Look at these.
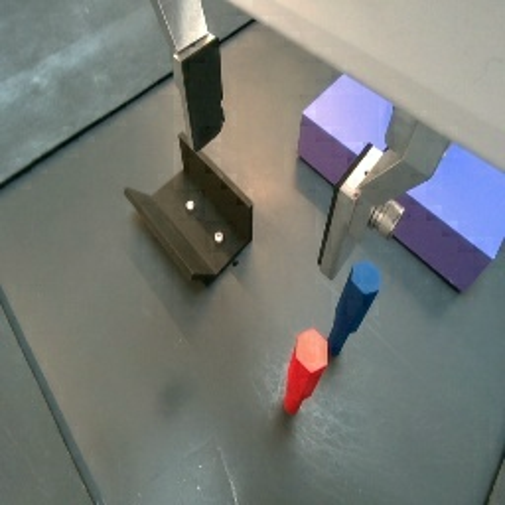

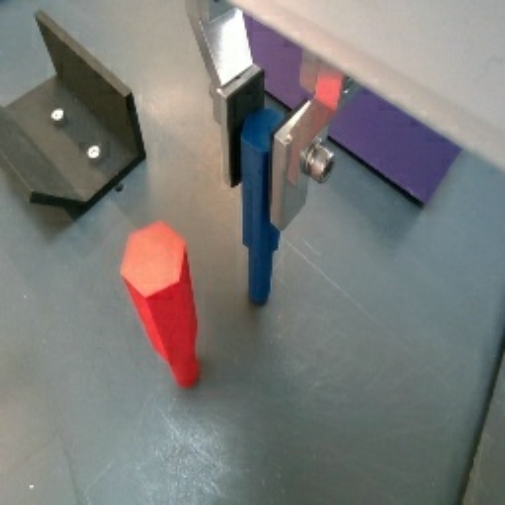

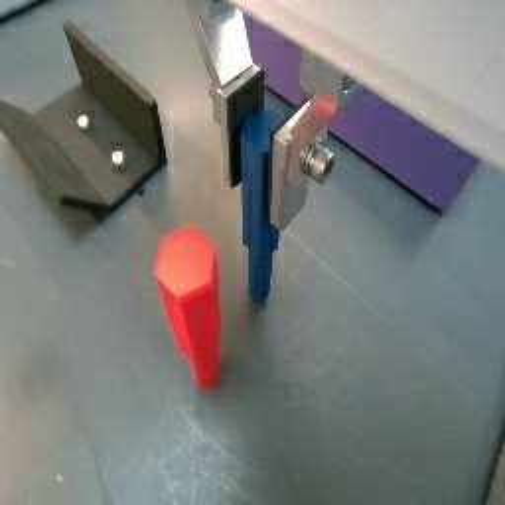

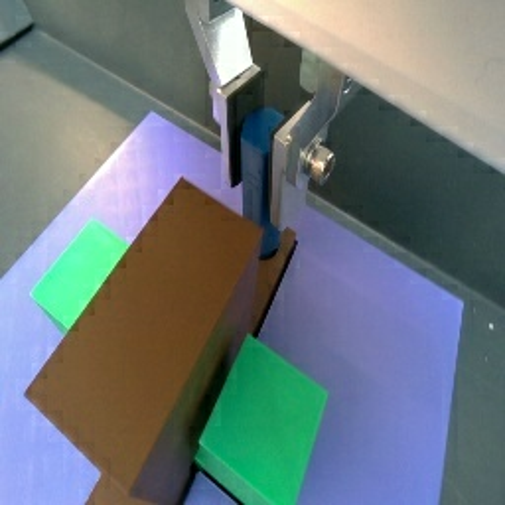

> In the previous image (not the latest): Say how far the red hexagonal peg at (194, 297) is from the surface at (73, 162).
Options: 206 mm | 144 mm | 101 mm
206 mm
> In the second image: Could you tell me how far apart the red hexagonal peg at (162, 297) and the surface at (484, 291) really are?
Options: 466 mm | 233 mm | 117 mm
233 mm
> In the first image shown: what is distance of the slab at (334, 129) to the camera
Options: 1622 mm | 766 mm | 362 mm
362 mm
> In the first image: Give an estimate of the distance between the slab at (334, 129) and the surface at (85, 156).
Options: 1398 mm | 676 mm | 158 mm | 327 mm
327 mm
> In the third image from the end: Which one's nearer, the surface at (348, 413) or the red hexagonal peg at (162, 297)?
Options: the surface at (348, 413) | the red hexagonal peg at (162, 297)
the red hexagonal peg at (162, 297)
